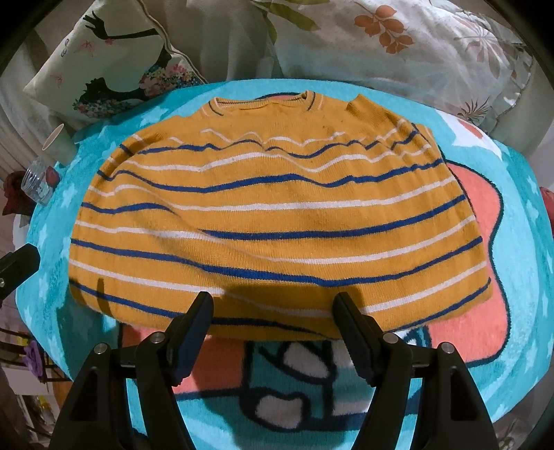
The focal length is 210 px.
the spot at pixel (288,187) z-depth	14.3 centimeters
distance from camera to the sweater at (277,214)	14.3 centimeters
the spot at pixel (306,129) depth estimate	19.0 centimeters
